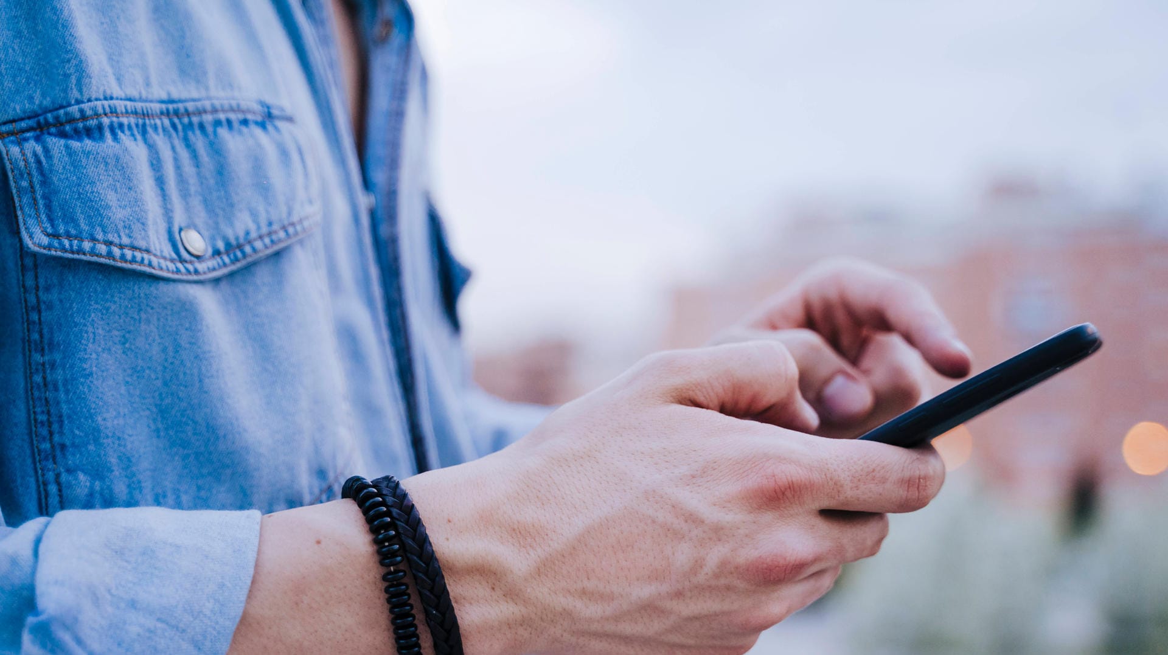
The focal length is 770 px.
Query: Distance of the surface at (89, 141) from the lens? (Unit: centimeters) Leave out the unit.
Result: 22.0
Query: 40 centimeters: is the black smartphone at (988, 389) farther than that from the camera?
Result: No.
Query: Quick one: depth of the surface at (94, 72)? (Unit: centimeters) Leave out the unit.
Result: 22.4
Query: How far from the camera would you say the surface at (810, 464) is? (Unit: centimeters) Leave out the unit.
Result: 21.9
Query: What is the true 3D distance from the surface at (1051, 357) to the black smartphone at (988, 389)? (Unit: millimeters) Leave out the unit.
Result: 19
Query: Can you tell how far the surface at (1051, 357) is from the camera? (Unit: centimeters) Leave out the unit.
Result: 21.9
